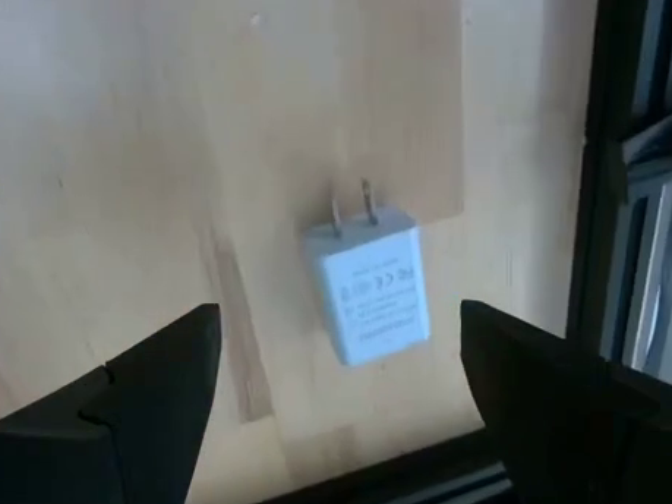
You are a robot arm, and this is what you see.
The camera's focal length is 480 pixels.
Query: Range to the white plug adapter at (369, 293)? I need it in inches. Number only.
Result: 6.4
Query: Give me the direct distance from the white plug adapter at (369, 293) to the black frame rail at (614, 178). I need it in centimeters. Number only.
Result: 10.0
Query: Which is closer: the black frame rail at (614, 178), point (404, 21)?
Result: point (404, 21)
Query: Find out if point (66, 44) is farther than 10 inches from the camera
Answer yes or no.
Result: No.
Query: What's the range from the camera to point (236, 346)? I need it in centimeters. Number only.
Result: 18.2
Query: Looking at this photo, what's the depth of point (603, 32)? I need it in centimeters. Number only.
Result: 17.3
